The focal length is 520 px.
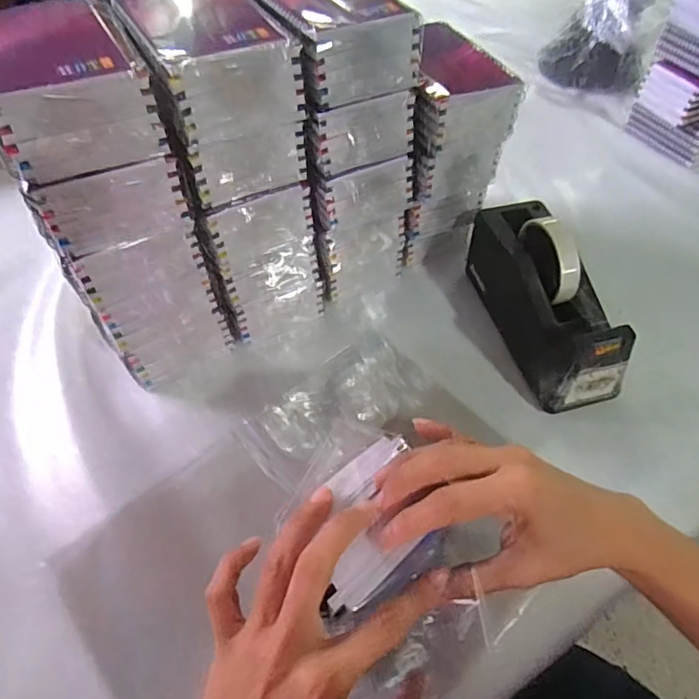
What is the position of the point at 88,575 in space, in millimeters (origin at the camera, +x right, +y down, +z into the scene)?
(-185, 160, 406)

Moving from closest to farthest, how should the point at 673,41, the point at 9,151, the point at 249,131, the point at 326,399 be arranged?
the point at 9,151 → the point at 249,131 → the point at 326,399 → the point at 673,41

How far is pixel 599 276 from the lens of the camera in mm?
584

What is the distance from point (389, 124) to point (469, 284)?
21.1 centimetres

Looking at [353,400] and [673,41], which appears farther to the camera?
[673,41]

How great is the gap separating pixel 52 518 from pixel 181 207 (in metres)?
0.259

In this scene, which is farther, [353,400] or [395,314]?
[395,314]

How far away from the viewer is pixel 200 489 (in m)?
0.450

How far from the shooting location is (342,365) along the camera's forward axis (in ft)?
1.731

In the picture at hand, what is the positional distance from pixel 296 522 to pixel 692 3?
746mm

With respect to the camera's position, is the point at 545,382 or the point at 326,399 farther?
the point at 326,399

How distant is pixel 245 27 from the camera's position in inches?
13.25

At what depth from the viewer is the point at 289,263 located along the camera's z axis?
489mm

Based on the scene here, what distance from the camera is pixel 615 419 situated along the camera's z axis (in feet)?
1.544

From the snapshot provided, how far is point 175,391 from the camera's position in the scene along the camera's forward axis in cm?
50.3

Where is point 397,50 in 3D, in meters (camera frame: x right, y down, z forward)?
(0.036, -0.226, 0.377)

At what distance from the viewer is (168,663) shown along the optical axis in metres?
0.377

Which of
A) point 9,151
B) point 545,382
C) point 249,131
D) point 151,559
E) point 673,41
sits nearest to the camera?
point 9,151

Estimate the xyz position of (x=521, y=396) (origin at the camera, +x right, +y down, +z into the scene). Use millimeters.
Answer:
(163, 43, 489)

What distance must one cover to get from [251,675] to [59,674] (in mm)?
191

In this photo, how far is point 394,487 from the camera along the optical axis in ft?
0.955

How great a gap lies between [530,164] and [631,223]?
188 mm

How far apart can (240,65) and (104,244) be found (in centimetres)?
15.5
